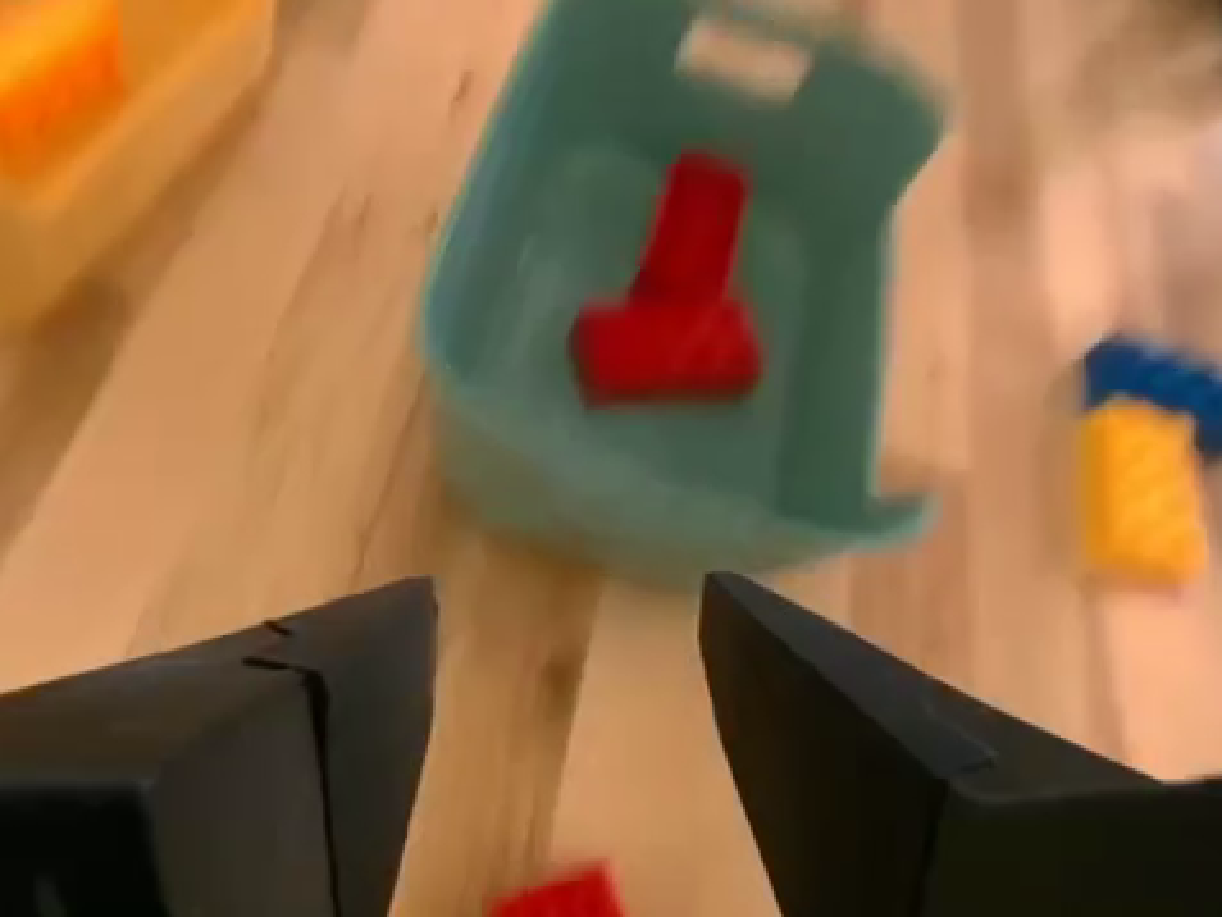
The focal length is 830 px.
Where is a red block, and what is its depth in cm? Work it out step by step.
Position in the image: (667, 354)
Opposite edges: (575, 355), (759, 348)
Apparent size = √((759 - 575)² + (355 - 348)²) = 184 px
Physical size ≈ 6.7 cm
Depth = focal length · physical size / apparent size = 830 · 6.7 / 184 = 30.2 cm
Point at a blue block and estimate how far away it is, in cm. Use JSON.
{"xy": [1200, 388], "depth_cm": 34.0}
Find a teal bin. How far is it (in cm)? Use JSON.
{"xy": [769, 452], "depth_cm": 30.2}
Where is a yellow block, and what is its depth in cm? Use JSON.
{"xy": [1138, 459], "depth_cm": 31.7}
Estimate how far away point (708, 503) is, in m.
0.203
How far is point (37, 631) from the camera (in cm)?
23.3
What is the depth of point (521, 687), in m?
0.252
